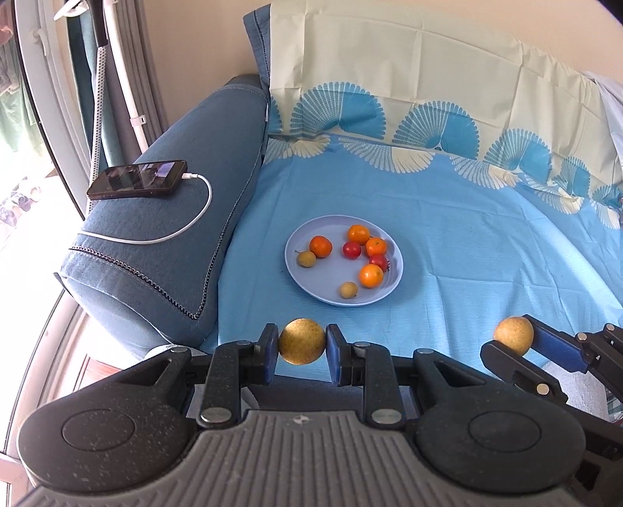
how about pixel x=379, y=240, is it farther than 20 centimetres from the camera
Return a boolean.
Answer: true
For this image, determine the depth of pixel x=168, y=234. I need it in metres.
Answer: 0.330 metres
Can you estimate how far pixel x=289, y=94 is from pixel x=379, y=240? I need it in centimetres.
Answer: 45.8 centimetres
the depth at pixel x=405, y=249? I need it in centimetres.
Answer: 50.8 centimetres
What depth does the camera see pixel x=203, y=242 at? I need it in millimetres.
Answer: 401 millimetres
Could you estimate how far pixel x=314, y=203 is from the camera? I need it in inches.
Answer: 22.7 inches
